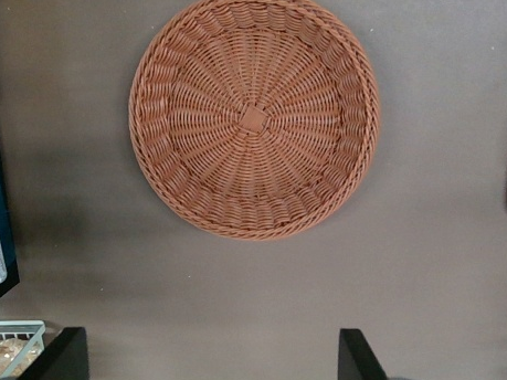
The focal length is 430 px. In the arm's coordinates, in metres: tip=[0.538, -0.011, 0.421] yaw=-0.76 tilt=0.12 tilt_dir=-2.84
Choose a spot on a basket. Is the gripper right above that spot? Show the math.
Basket: at (256, 108)
Spot straight below the gripper: (255, 153)
Offset right in the image ≈ 0.002 m
Offset up in the image ≈ 0.057 m
Image right, in the arm's axes = (cos(yaw), sin(yaw)) = (cos(-0.76), sin(-0.76)) = (0.725, -0.689)
Image up, in the arm's axes = (-sin(yaw), cos(yaw)) = (0.689, 0.725)
Move = offset right * image right + offset up * image up = 0.002 * (0.725, -0.689) + 0.057 * (0.689, 0.725) = (0.041, 0.040) m
New position = tip + move = (0.538, -0.011) + (0.041, 0.040) = (0.579, 0.029) m
Distance to move = sqrt(0.041^2 + 0.040^2) = 0.057 m
Lined up (within 0.02 m)? 0.057 >= 0.02, so no
